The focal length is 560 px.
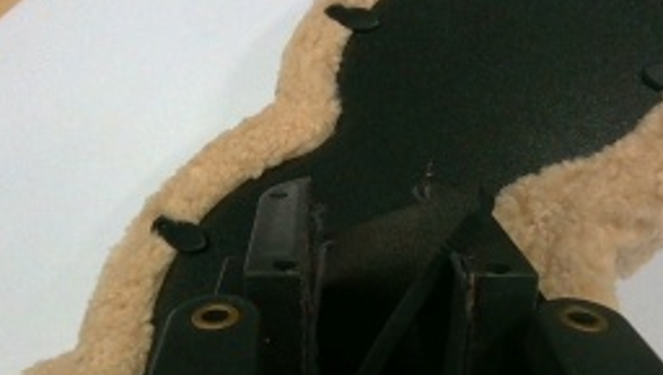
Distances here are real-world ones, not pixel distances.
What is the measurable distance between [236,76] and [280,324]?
179 millimetres

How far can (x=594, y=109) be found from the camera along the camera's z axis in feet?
0.397

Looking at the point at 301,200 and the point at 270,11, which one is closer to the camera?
the point at 301,200

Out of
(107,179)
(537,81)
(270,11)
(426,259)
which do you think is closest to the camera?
(426,259)

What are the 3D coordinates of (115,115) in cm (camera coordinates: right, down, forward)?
(-9.5, -3.2, 24.5)

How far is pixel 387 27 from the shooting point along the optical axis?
0.172 m

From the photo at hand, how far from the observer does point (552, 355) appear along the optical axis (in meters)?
0.065

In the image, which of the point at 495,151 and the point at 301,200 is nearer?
the point at 301,200

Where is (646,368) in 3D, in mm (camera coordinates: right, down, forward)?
(35, 20, 62)

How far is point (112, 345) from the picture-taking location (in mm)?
132

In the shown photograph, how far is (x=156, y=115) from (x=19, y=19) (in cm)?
13.5

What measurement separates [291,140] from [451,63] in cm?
4.8

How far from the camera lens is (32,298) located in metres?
0.201

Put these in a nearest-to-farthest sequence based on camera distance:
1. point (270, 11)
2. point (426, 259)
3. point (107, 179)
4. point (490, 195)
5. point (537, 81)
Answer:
point (426, 259), point (490, 195), point (537, 81), point (107, 179), point (270, 11)

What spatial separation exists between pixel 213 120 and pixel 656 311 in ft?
0.549

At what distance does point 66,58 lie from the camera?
278mm

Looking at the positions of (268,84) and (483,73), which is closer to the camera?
(483,73)

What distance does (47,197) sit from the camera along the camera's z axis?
22.8cm

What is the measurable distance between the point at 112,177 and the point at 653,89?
0.621ft

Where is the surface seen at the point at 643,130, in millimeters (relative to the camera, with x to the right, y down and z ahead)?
(61, -11, 112)

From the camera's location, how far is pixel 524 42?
0.147m

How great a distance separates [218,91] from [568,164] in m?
0.161

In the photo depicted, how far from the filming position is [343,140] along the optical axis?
15.1 cm
